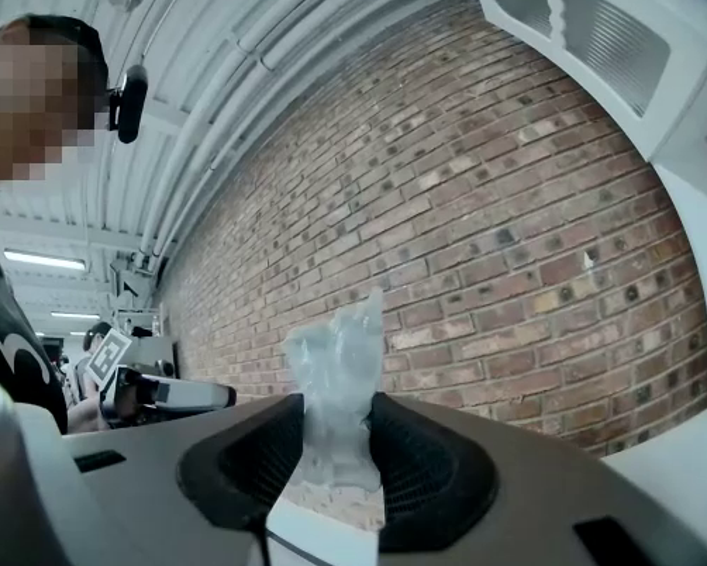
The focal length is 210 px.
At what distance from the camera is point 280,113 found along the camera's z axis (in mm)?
1133

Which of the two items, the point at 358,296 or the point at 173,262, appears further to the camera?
the point at 173,262

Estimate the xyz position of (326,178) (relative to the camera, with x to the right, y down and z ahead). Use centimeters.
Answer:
(-10.8, -43.3, 82.4)

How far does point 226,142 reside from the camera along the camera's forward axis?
118.6 centimetres

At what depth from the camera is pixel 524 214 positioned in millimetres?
450

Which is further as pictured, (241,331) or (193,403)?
(241,331)

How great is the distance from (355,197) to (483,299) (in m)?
0.524

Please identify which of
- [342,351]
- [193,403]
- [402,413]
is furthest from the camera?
[193,403]

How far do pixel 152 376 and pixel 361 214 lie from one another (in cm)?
69.0

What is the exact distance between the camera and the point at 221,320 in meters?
1.202

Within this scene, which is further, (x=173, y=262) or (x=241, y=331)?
(x=173, y=262)

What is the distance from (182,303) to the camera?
1.780m

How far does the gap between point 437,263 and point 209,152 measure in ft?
5.279

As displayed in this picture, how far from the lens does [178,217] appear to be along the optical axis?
1.597m

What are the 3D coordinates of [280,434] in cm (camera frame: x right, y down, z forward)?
(-3.2, 6.9, 8.1)

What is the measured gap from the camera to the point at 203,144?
1103mm

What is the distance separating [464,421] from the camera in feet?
0.232

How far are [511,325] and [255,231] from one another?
1171 mm

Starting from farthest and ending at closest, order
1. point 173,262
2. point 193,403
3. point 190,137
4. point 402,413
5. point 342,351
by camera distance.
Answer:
point 173,262 → point 190,137 → point 193,403 → point 342,351 → point 402,413

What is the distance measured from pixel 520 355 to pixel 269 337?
0.922m

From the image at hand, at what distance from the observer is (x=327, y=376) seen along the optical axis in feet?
0.366

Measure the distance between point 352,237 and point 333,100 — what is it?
76.6cm

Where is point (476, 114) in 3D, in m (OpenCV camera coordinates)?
(0.388, -0.519, 0.520)
